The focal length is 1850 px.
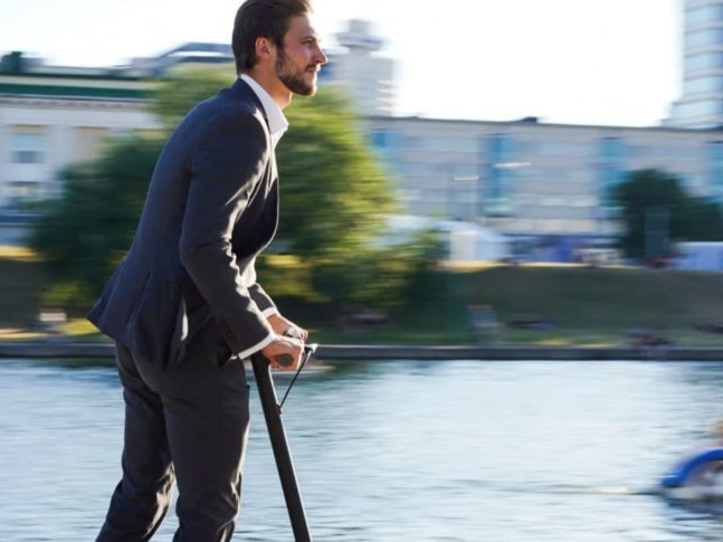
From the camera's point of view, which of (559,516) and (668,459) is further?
(668,459)

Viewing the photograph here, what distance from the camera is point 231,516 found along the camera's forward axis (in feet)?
14.5

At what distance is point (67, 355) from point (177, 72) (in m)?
13.9

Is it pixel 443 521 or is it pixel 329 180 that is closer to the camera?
pixel 443 521

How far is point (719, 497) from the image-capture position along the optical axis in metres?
11.5

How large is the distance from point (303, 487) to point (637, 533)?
280cm

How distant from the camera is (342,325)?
4560cm

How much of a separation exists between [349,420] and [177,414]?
45.8ft

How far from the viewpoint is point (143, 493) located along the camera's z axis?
15.0 feet

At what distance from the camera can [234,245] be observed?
4321 mm

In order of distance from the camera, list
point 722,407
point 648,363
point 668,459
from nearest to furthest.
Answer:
point 668,459 < point 722,407 < point 648,363

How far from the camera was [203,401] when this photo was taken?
428cm

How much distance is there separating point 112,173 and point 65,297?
3.60 metres

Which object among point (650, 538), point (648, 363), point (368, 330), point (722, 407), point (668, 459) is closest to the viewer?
point (650, 538)

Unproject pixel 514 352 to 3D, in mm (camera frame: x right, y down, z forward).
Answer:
(3158, 1684, 38361)

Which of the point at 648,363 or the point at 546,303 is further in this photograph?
the point at 546,303

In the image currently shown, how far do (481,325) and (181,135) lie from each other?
41.7 metres

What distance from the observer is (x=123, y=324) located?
4.33 m

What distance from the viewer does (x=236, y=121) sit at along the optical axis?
4.14m

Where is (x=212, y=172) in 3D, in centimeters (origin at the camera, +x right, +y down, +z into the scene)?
(-33, -22, 409)

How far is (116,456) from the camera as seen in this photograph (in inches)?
538

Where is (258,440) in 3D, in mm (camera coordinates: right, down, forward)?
(-816, 1349, 14693)

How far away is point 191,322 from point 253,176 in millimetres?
376
